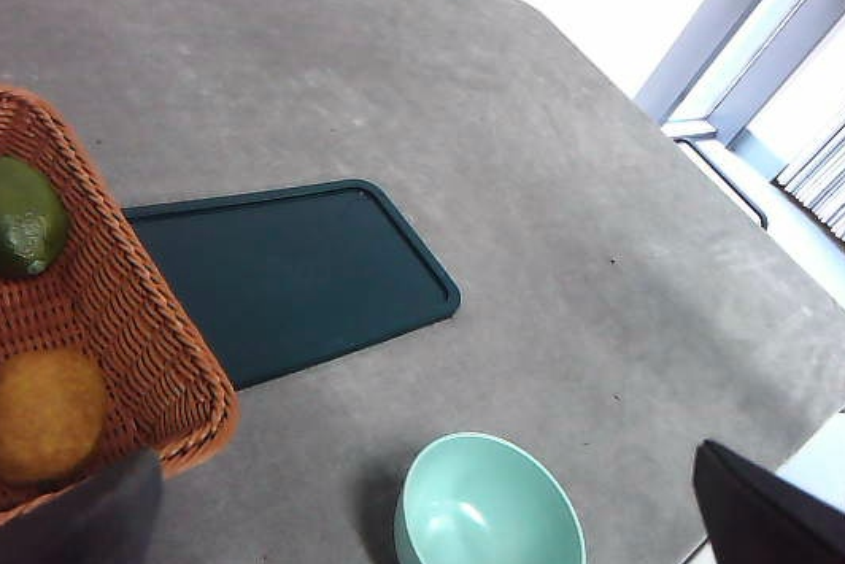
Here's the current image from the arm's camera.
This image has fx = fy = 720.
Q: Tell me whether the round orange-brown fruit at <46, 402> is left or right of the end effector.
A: Left.
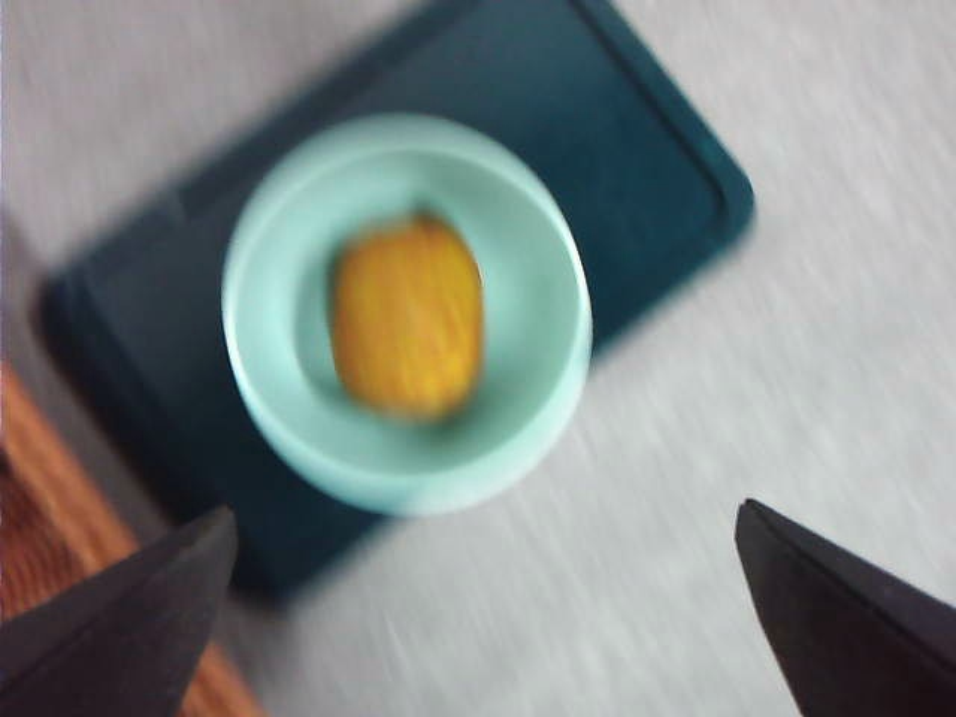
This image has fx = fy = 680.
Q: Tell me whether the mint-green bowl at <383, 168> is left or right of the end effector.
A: Left.
